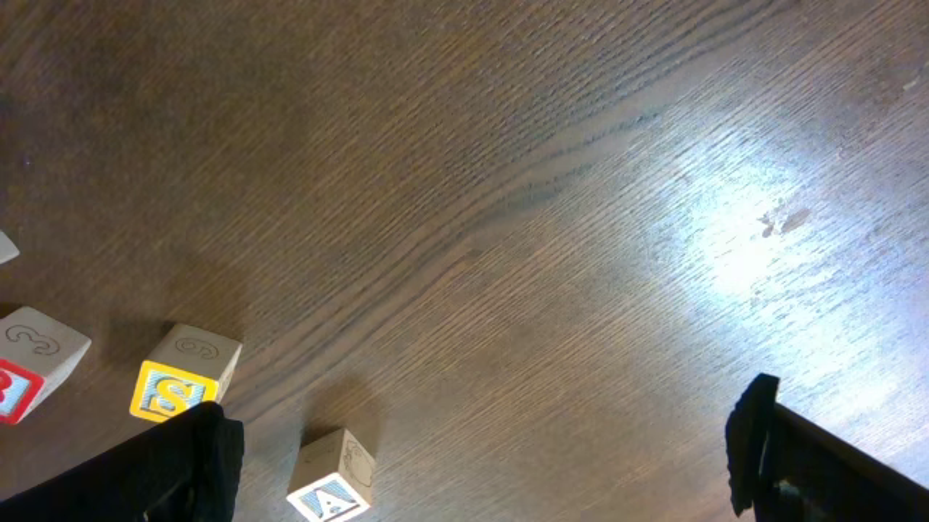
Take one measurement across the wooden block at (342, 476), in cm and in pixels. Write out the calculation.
Real size ≈ 3.9 cm
Edge pixels: (293, 471), (371, 480)
Apparent size = √((371 − 293)² + (480 − 471)²) = 79 px
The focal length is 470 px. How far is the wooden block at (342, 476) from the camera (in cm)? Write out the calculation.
Depth = focal length × real size ÷ apparent size = 470 × 3.9 ÷ 79 = 23.2 cm
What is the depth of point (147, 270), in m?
0.205
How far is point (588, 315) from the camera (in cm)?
23.6
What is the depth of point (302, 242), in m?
0.207
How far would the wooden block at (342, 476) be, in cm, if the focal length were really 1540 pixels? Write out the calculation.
Depth = focal length × real size ÷ apparent size = 1540 × 3.9 ÷ 79 = 76.0 cm
